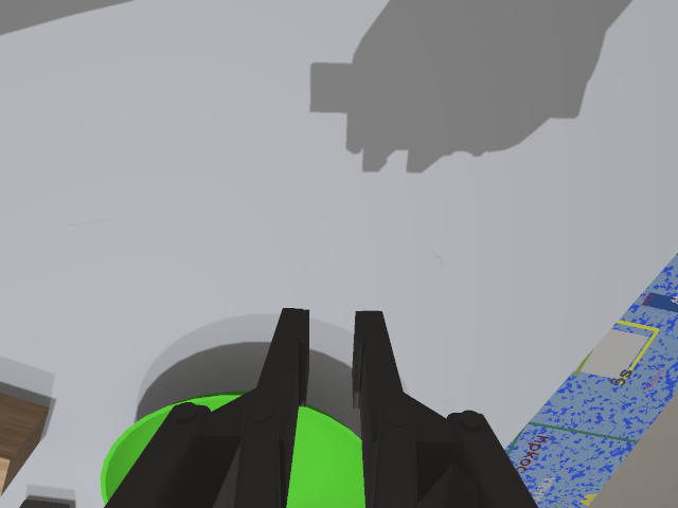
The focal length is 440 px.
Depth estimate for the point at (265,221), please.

10 in

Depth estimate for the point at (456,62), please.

8 in

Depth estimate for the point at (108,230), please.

10 in

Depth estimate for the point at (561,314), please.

11 in

